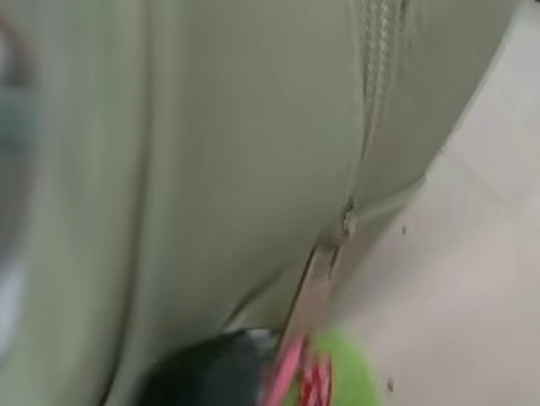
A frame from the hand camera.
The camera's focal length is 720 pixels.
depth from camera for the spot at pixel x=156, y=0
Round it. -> ~7 centimetres
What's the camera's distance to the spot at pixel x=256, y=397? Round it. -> ~9 centimetres
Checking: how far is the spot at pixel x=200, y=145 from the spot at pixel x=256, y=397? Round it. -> ~3 centimetres
